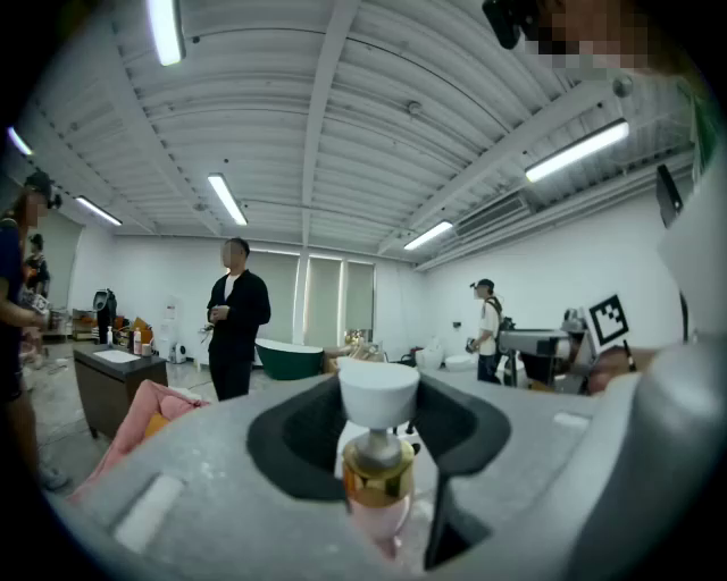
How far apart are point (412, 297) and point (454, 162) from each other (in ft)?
13.000

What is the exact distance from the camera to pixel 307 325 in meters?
4.179

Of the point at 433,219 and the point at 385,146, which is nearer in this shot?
the point at 385,146

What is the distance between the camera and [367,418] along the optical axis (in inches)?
3.22

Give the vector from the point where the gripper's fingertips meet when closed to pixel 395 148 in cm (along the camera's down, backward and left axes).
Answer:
(-186.2, -178.6, -31.7)

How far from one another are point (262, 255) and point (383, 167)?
11.527 ft

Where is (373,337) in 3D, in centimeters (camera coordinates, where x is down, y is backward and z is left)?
(146.7, -463.2, -5.8)

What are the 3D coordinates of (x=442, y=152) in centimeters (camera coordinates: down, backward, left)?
(-181.6, -190.3, -97.4)

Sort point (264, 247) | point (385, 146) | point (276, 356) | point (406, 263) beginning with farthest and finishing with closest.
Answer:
point (406, 263), point (264, 247), point (276, 356), point (385, 146)

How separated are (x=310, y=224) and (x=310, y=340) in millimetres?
2883

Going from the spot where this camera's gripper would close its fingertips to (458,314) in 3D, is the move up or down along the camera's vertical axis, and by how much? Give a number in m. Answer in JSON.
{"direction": "down", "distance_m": 0.734}

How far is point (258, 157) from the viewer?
6.006ft

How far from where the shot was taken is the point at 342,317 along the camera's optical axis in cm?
454.8

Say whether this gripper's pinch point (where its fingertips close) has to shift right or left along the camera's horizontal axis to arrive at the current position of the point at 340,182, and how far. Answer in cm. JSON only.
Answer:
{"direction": "left", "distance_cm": 51.3}

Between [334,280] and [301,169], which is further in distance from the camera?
[334,280]

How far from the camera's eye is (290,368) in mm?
2917

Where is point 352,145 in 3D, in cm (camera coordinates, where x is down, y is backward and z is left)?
(-181.7, -186.7, 24.0)

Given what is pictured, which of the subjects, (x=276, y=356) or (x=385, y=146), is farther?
(x=276, y=356)

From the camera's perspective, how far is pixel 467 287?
159.19 inches

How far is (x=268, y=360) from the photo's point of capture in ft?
9.088

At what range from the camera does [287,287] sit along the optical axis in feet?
13.371

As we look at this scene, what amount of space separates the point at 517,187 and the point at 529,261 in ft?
4.628

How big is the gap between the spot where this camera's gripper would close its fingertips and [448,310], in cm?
490.9

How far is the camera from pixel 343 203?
3.094 m

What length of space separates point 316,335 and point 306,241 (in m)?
2.438

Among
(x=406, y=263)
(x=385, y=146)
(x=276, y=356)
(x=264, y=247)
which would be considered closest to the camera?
(x=385, y=146)

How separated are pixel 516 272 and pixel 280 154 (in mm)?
4613
